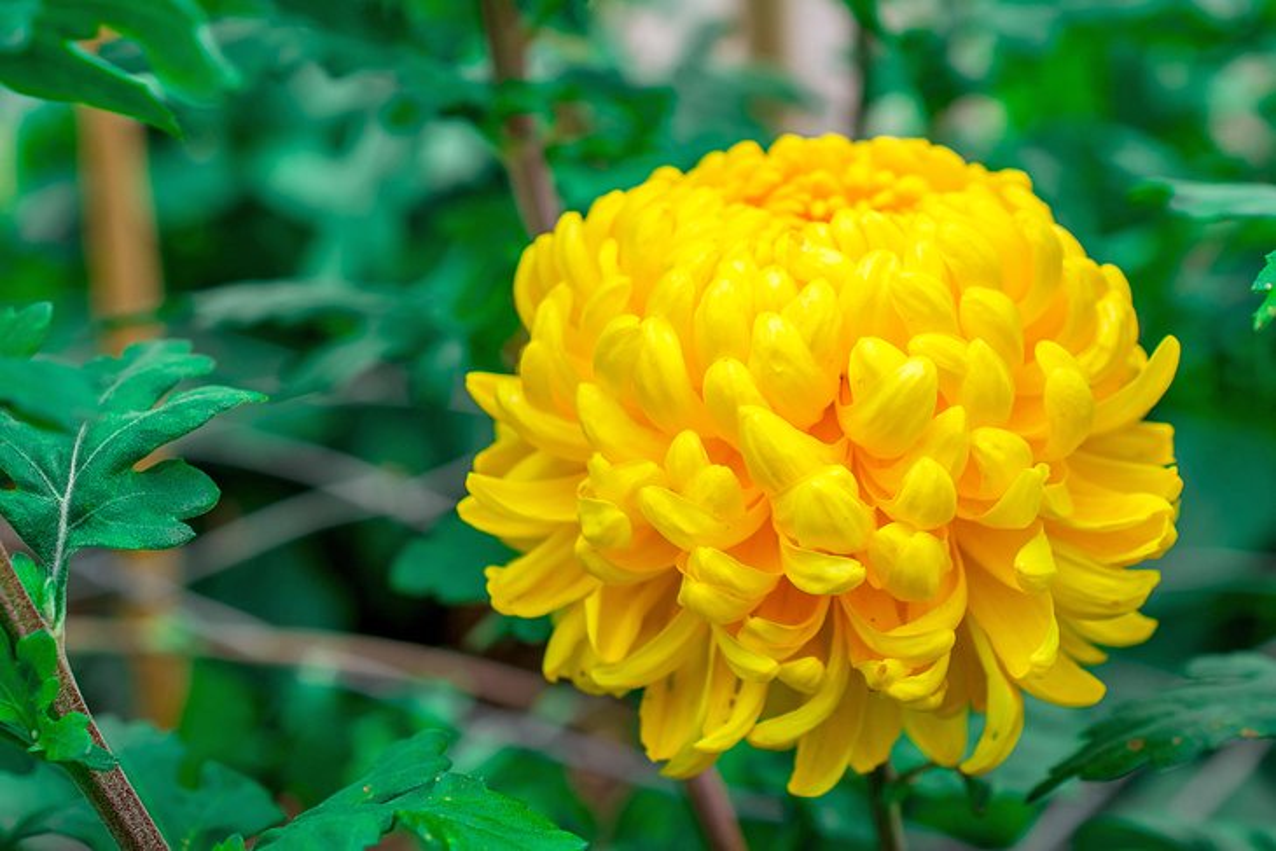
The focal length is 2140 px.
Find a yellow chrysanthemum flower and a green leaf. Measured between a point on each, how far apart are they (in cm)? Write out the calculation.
Yellow chrysanthemum flower: pixel (827, 456), depth ≈ 33.2 cm
Green leaf: pixel (448, 563), depth ≈ 41.6 cm
Difference in the image plane ≈ 7.0 cm
Depth difference = 41.6 - 33.2 = 8.4 cm
Total distance = √(difference in the image plane² + depth difference²) = √(7.0² + 8.4²) = 10.9 cm
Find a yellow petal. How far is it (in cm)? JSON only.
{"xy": [995, 712], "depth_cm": 33.6}
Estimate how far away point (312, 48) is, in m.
0.474
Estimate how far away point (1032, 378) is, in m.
0.340
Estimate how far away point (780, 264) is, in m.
0.342
